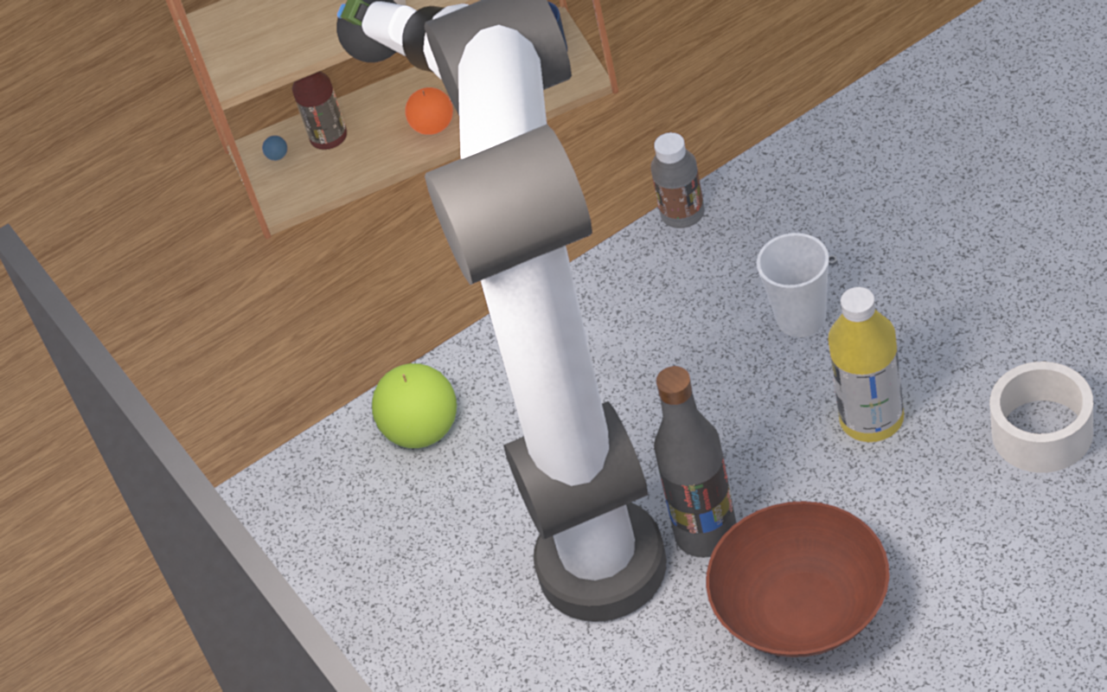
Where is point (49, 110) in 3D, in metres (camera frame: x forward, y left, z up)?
(4.161, 0.829, 0.388)

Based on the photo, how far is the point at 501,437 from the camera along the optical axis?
2.49 meters

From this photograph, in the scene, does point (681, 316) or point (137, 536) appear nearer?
point (681, 316)

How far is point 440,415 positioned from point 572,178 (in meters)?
0.60

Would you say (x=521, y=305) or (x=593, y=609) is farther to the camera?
(x=593, y=609)

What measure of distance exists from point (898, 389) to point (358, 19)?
2.001ft

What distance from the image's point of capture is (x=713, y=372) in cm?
249.2

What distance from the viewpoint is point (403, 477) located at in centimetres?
247.5

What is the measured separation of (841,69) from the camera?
12.824ft

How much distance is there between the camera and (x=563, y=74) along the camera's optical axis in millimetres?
2193

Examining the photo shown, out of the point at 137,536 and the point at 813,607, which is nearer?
the point at 813,607

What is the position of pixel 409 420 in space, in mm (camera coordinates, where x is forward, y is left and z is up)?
(2441, 139, -72)

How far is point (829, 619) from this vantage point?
2.28 m

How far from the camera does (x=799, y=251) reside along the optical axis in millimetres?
2482

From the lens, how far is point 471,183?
6.225ft

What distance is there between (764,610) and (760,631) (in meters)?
0.03

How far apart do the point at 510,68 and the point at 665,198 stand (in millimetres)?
532

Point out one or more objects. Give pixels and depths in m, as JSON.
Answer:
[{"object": "bowl", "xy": [797, 578], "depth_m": 2.318}, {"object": "bottle", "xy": [691, 468], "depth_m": 2.248}]
